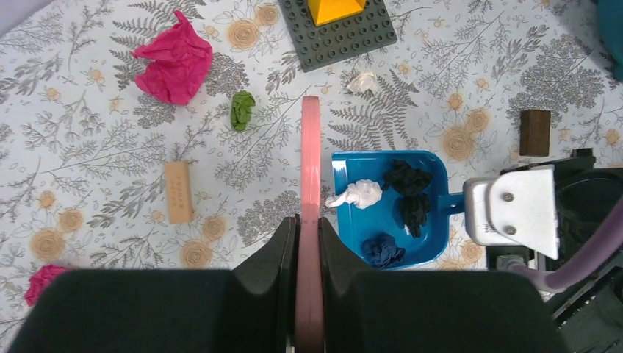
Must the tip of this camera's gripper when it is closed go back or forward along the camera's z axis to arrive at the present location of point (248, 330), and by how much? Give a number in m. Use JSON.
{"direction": "back", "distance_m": 0.097}

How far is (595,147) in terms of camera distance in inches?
16.65

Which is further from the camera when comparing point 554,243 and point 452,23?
point 452,23

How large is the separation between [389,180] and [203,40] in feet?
0.91

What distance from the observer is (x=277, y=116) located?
406 mm

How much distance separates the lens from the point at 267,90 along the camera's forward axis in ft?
1.33

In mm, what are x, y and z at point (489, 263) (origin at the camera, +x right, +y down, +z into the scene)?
(112, 53, 199)

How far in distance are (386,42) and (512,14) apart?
0.605 feet

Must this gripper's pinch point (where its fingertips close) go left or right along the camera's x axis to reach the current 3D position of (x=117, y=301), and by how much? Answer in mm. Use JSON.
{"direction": "left", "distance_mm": 18}

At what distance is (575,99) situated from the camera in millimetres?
424

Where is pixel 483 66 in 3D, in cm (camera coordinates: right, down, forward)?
(22.9, -15.2, 42.0)

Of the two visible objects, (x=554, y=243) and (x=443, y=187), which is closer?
(x=554, y=243)

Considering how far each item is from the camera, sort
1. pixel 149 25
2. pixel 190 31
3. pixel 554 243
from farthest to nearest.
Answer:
pixel 149 25 > pixel 190 31 > pixel 554 243

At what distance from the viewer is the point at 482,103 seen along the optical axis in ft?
1.37

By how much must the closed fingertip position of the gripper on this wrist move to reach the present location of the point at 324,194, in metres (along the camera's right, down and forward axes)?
(0.017, 0.000, 0.256)

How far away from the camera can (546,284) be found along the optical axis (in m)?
0.15

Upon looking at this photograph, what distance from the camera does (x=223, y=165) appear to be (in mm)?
400

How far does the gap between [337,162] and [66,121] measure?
0.35m

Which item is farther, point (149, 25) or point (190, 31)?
point (149, 25)

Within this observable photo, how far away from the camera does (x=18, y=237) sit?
15.19 inches

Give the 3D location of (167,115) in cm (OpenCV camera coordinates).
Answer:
(-18.5, -8.1, 39.9)

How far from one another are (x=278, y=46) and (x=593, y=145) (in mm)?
444

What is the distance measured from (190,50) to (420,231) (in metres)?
0.34

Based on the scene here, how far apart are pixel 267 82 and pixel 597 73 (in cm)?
44.7

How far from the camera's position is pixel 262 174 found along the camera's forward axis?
40.2 cm

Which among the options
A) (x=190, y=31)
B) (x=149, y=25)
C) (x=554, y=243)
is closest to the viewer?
(x=554, y=243)

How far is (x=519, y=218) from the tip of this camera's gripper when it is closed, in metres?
0.13
